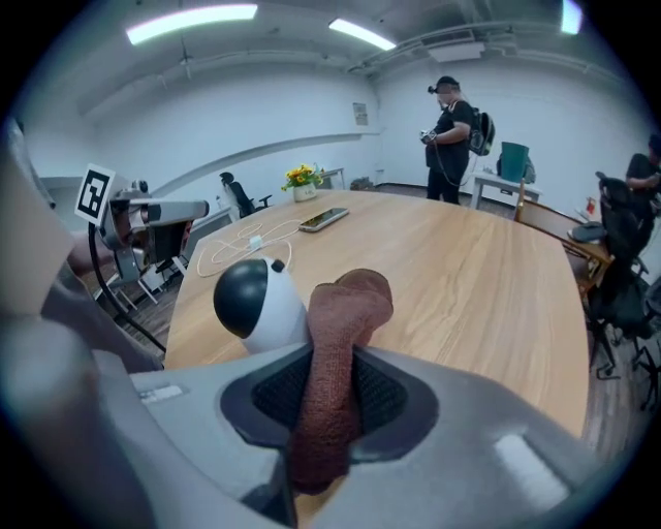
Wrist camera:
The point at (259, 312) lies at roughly 9.2 cm from the camera.
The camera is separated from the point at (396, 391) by 6.6 cm.
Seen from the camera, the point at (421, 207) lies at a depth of 42.4 cm.
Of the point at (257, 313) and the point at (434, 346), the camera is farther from the point at (434, 346).
